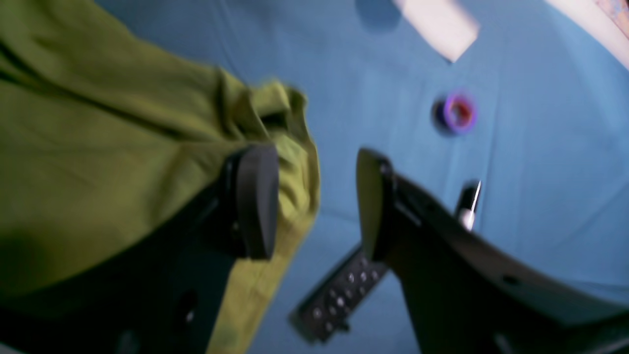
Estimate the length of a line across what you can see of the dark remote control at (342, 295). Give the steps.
Physical size ~ 3.9 cm
Endpoints: (325, 279), (355, 308)
Size in pixels = sqrt((355 - 325)**2 + (308 - 279)**2) = 42 px
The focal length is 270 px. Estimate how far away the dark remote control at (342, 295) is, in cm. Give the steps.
Distance from the camera = focal length * physical size / size in pixels = 270 * 3.9 / 42 = 25.1 cm
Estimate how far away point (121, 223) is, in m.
0.219
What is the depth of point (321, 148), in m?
0.283
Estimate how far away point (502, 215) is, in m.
0.351
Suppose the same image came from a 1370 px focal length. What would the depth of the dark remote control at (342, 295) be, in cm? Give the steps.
Distance from the camera = focal length * physical size / size in pixels = 1370 * 3.9 / 42 = 127.2 cm
